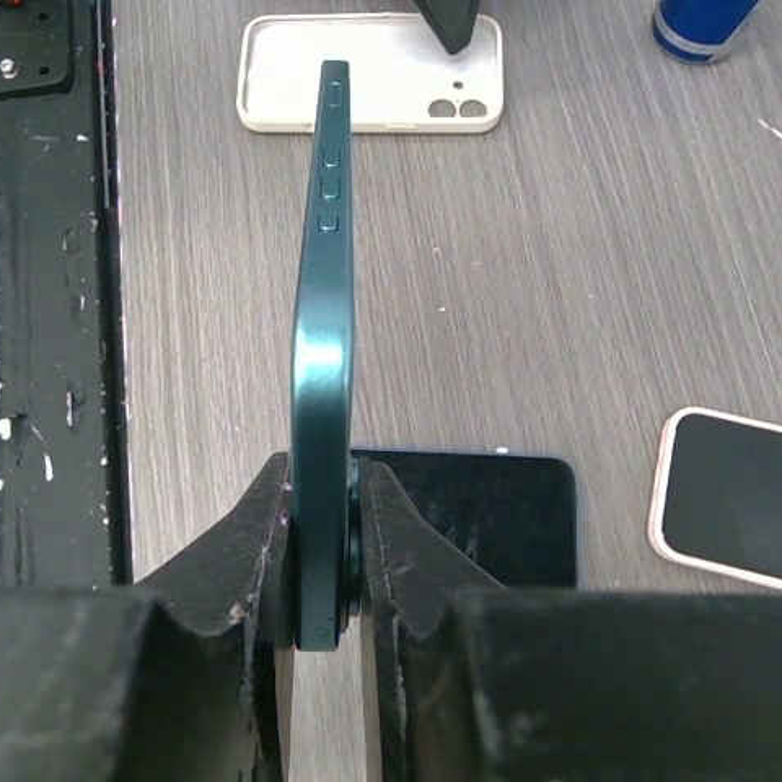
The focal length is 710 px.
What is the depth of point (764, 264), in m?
0.37
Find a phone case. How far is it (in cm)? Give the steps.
Pixel: (424, 90)
Endpoints: (240, 73), (502, 73)
Size in pixels = 502 - 240 = 262 px
True size ≈ 15.5 cm
Distance from the camera = focal length · true size / size in pixels = 710 · 15.5 / 262 = 42.0 cm
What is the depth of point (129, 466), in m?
0.37
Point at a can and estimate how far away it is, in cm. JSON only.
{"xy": [693, 41], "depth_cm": 38.9}
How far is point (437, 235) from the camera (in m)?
0.39
